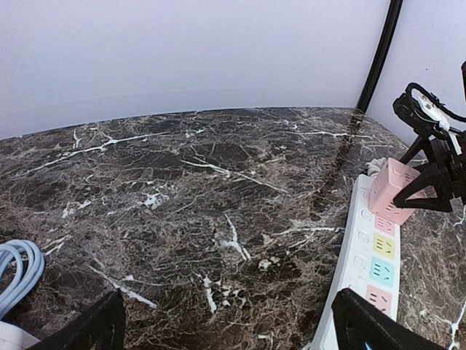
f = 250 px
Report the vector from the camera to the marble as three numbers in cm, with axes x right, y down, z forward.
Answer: (-2.2, 4.8, 30.8)
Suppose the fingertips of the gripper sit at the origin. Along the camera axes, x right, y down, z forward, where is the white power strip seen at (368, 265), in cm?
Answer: (15.4, 4.5, 14.2)
